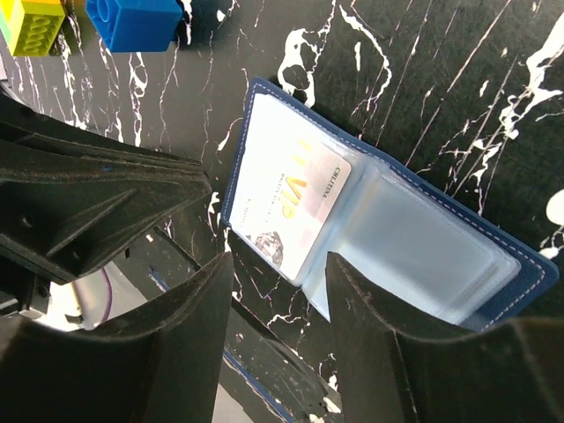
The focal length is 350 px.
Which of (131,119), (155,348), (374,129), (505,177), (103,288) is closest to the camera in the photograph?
(155,348)

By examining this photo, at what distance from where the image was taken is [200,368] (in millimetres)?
86

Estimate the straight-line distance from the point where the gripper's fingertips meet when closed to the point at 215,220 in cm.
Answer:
12.6

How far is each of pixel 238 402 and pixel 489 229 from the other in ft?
1.017

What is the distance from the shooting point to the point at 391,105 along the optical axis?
0.473 ft

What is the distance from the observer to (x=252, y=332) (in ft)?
0.953

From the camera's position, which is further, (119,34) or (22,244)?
(119,34)

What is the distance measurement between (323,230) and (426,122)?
0.229 feet

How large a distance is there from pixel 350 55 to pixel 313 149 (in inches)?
1.72

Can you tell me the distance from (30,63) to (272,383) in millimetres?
476

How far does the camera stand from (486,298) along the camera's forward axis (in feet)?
0.453

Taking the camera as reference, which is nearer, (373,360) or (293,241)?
(373,360)

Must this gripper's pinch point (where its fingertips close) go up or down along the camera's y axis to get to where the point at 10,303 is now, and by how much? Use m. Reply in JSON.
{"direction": "down", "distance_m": 0.019}

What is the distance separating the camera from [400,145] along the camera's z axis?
0.483 feet

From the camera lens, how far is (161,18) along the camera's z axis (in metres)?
0.200

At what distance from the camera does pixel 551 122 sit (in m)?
0.111

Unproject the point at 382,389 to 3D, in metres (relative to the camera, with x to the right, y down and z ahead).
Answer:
(0.018, 0.032, 0.063)

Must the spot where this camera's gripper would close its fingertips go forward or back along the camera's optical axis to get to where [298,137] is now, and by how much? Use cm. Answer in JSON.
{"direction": "forward", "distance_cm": 2.0}

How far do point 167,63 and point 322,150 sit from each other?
0.479 feet

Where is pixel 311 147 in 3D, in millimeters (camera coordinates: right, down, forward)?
(14, -32, 165)

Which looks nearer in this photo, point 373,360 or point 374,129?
point 373,360

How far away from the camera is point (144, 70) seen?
260 millimetres

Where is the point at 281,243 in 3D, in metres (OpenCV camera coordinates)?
(-0.001, 0.017, 0.203)

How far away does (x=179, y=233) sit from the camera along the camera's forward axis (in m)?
0.312

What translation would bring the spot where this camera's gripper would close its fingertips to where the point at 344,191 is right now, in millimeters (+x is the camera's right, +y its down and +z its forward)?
(30, -31, 11)

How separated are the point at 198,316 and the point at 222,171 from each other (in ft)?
0.536

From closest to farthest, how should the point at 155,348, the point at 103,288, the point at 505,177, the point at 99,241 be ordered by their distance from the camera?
the point at 155,348
the point at 505,177
the point at 99,241
the point at 103,288
